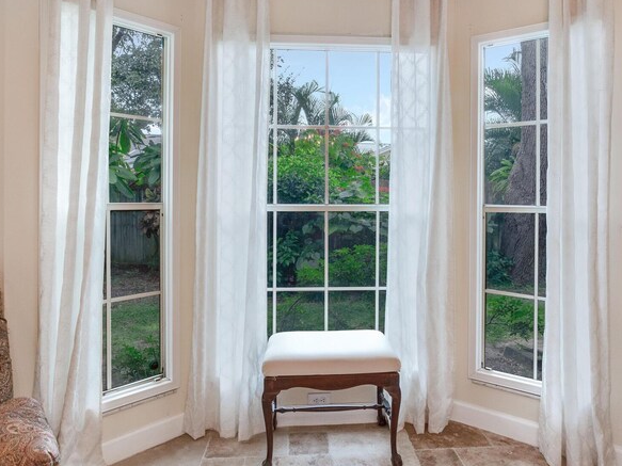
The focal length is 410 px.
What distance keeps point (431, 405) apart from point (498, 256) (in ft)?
3.16

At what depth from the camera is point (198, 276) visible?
2.28 meters

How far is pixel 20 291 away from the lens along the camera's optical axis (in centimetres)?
187

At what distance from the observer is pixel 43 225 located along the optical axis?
1.86 metres

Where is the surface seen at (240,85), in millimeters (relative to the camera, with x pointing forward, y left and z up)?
(2280, 394, 825)

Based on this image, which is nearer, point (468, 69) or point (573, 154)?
point (573, 154)

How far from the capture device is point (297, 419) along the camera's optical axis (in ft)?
8.07

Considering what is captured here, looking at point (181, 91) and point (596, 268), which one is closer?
point (596, 268)

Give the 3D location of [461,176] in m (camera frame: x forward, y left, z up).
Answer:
(2.45, -0.91, 0.34)

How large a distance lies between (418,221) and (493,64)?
3.41 ft

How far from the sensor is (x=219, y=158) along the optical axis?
2298 millimetres

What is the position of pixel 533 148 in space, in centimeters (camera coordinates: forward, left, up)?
(231, -128, 48)

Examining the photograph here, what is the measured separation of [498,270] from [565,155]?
2.47ft

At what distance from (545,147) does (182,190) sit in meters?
2.07

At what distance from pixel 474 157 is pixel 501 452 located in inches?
64.9

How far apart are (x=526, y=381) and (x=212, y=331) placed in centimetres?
181

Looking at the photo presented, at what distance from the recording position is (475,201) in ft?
7.99

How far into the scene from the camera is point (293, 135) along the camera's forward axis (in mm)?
2507

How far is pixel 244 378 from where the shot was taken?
2.28 meters

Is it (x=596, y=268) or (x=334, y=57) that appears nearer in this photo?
(x=596, y=268)

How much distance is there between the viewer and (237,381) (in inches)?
91.6
